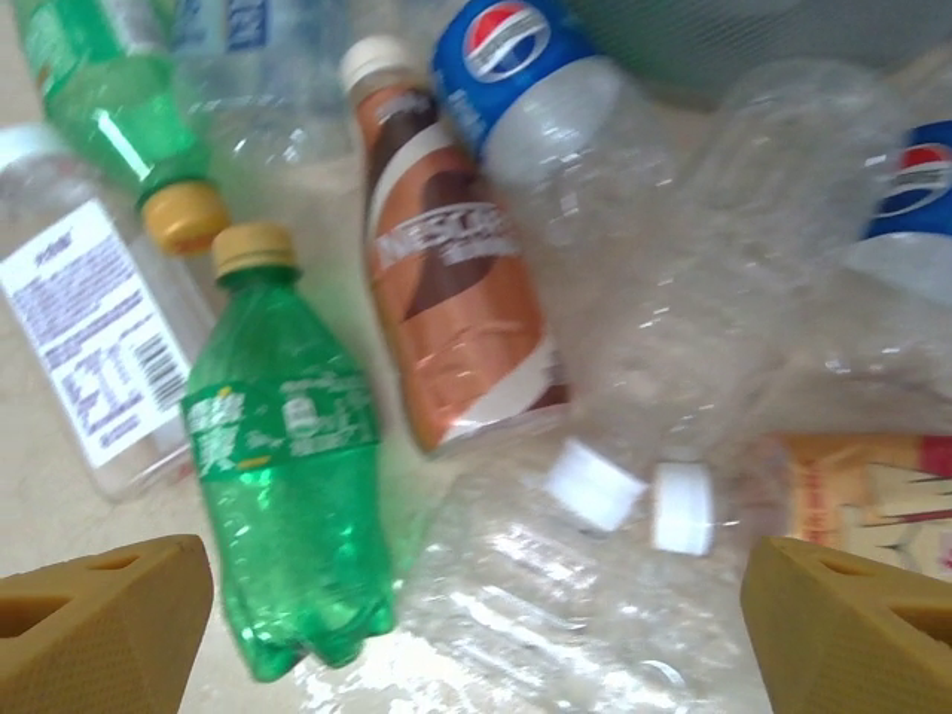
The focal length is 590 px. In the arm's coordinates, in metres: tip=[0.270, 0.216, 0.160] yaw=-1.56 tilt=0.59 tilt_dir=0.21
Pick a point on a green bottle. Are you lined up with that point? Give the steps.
Green bottle: pixel (289, 490)
Spot straight below the gripper: (526, 478)
Gap right in the picture ~ -0.078 m
Gap up in the picture ~ -0.001 m
Picture right, in the arm's axes = (cos(yaw), sin(yaw)) = (cos(-1.56), sin(-1.56)) = (0.011, -1.000)
Picture up, in the arm's axes = (-sin(yaw), cos(yaw)) = (1.000, 0.011)
Move = gap right * picture right + gap up * picture up = -0.078 * (0.011, -1.000) + (-0.001) * (1.000, 0.011) = (-0.002, 0.078) m
New position = tip + move = (0.270, 0.216) + (-0.002, 0.078) = (0.268, 0.294) m
Length of the move = sqrt((-0.002)**2 + 0.078**2) = 0.078 m
Lined up (within 0.02 m)? 0.078 >= 0.02, so no
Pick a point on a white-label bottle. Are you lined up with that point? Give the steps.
White-label bottle: pixel (91, 335)
Spot straight below the gripper: (526, 478)
Gap right in the picture ~ -0.164 m
Gap up in the picture ~ 0.055 m
Picture right, in the arm's axes = (cos(yaw), sin(yaw)) = (cos(-1.56), sin(-1.56)) = (0.011, -1.000)
Picture up, in the arm's axes = (-sin(yaw), cos(yaw)) = (1.000, 0.011)
Move = gap right * picture right + gap up * picture up = -0.164 * (0.011, -1.000) + 0.055 * (1.000, 0.011) = (0.053, 0.165) m
New position = tip + move = (0.270, 0.216) + (0.053, 0.165) = (0.323, 0.381) m
Length of the move = sqrt(0.053**2 + 0.165**2) = 0.173 m
Lined up (within 0.02 m)? 0.173 >= 0.02, so no
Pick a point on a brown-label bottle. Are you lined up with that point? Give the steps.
Brown-label bottle: pixel (463, 313)
Spot straight below the gripper: (526, 478)
Gap right in the picture ~ -0.016 m
Gap up in the picture ~ 0.056 m
Picture right, in the arm's axes = (cos(yaw), sin(yaw)) = (cos(-1.56), sin(-1.56)) = (0.011, -1.000)
Picture up, in the arm's axes = (-sin(yaw), cos(yaw)) = (1.000, 0.011)
Move = gap right * picture right + gap up * picture up = -0.016 * (0.011, -1.000) + 0.056 * (1.000, 0.011) = (0.056, 0.017) m
New position = tip + move = (0.270, 0.216) + (0.056, 0.017) = (0.326, 0.233) m
Length of the move = sqrt(0.056**2 + 0.017**2) = 0.059 m
Lined up (within 0.02 m)? 0.059 >= 0.02, so no
